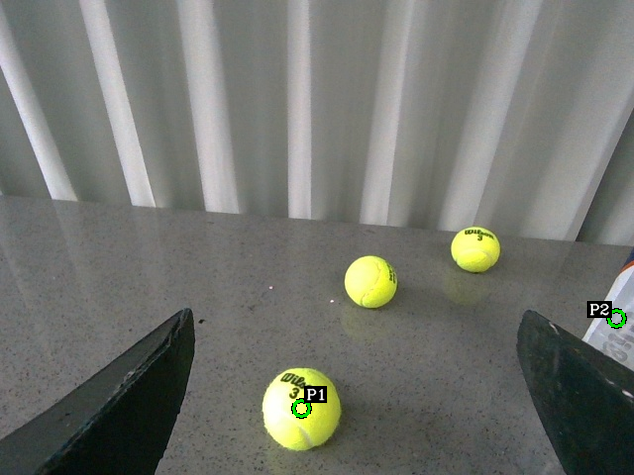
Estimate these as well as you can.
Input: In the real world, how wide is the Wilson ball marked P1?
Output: Looks like 6.8 cm.
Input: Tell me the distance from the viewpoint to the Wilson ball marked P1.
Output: About 32.1 cm.
